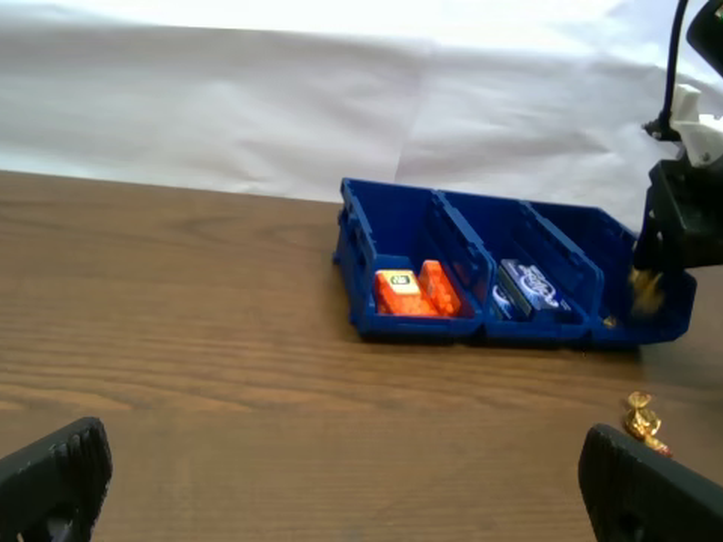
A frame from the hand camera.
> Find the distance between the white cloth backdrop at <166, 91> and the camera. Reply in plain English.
About 52.2 cm from the camera.
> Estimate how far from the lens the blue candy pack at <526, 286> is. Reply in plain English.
I'd say 43.9 cm.
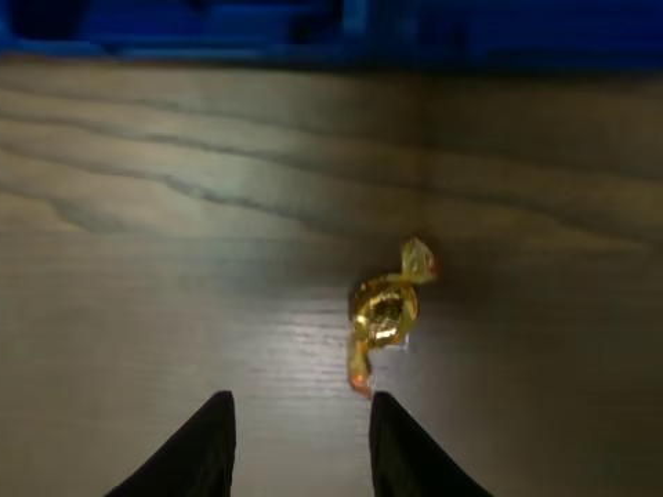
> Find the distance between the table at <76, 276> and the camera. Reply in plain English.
About 16.7 cm from the camera.
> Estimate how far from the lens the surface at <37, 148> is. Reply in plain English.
I'd say 15.9 cm.
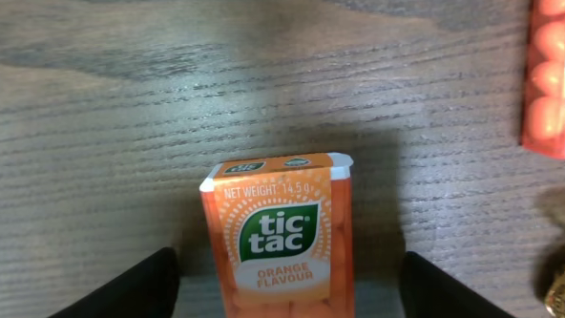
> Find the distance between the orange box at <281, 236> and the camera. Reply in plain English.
About 8.0 cm from the camera.
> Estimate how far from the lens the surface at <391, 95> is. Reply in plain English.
I'd say 8.5 cm.
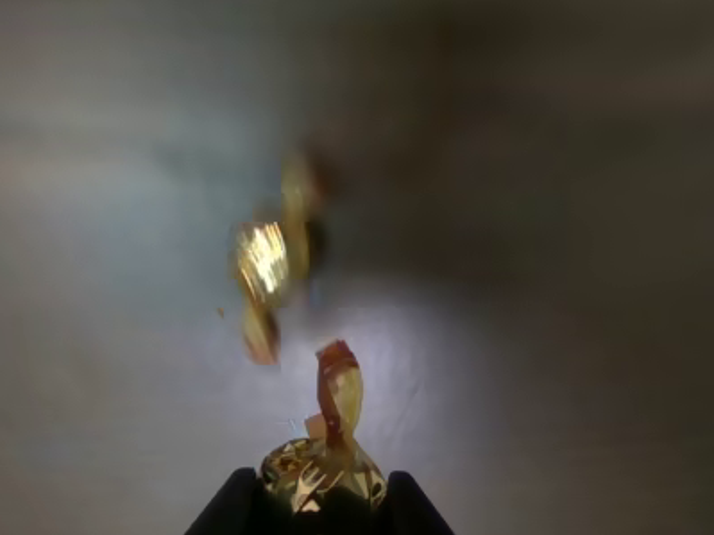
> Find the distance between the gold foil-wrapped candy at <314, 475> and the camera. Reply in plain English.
About 8.0 cm from the camera.
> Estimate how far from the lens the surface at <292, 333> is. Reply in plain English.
I'd say 17.1 cm.
